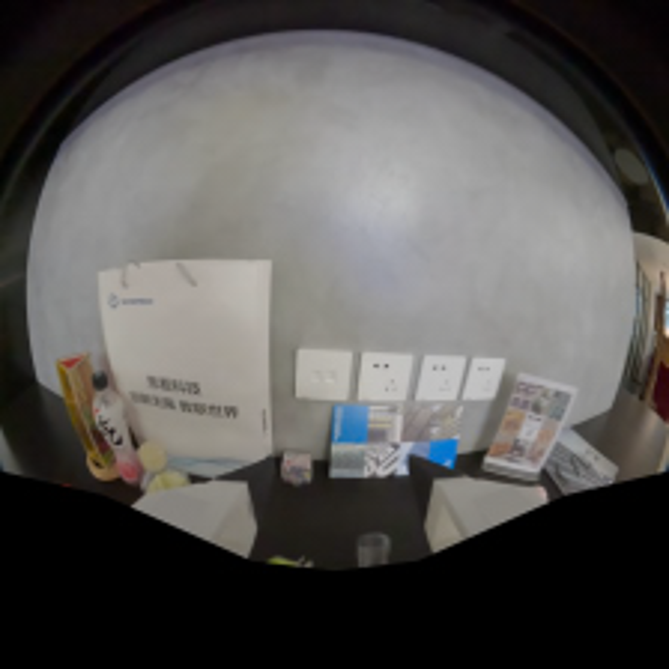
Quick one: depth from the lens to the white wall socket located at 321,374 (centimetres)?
about 41.0 centimeters
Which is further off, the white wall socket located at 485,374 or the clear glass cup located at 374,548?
the white wall socket
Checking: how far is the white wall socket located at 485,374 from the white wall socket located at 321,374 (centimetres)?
about 30.5 centimeters
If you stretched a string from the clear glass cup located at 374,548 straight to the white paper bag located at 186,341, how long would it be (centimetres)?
about 35.9 centimeters
